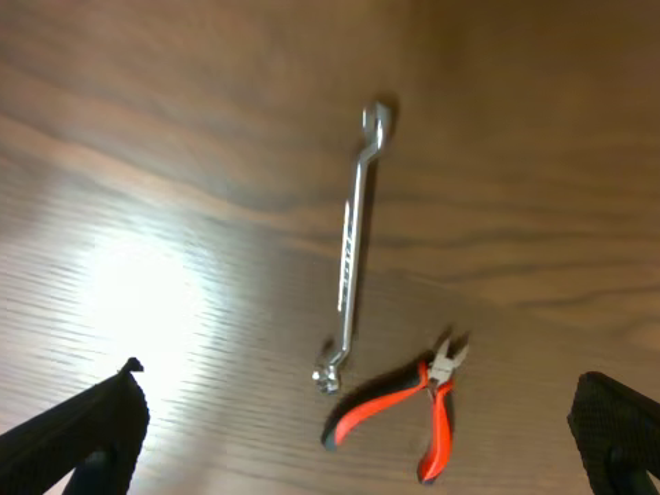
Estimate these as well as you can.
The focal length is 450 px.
Question: Find the depth of the surface at (395, 168).
A: 23.4 cm B: 10.9 cm
Answer: A

Question: Any idea how far the surface at (487, 283) is from the surface at (407, 136)?
A: 3.6 cm B: 16.1 cm C: 5.9 cm D: 9.8 cm
Answer: D

Question: From the camera, how far is the surface at (487, 283)?
A: 25.5 cm B: 229.7 cm C: 110.4 cm D: 53.1 cm
Answer: A

Question: How much farther off is the surface at (13, 421) than the surface at (407, 136)?
A: 5.3 cm B: 2.8 cm C: 1.5 cm D: 10.2 cm
Answer: A

Question: What depth does the camera see the surface at (646, 44) at?
A: 34.0 cm B: 21.5 cm
Answer: B

